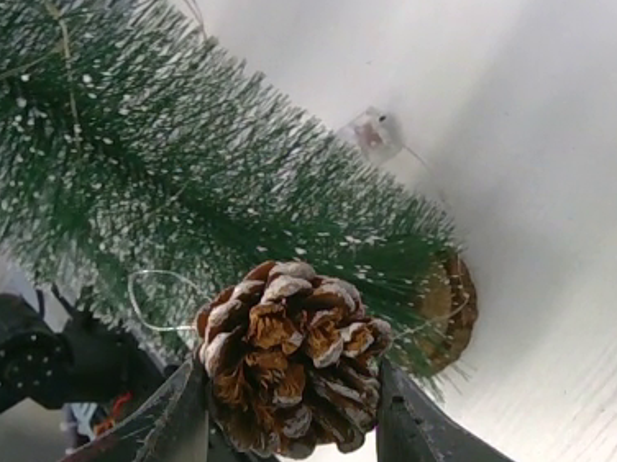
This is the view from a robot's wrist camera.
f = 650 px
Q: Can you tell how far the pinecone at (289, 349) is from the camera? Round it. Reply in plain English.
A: Estimated at 5in.
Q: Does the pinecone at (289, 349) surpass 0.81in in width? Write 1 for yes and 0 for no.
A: 1
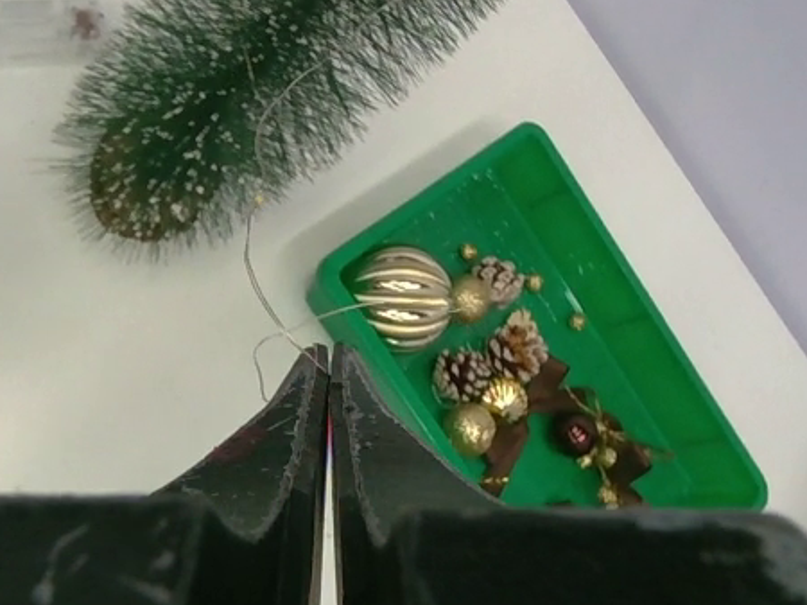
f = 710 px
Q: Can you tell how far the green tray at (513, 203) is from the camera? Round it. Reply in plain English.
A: Estimated at 24in.
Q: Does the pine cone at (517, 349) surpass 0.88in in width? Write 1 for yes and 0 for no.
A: 1
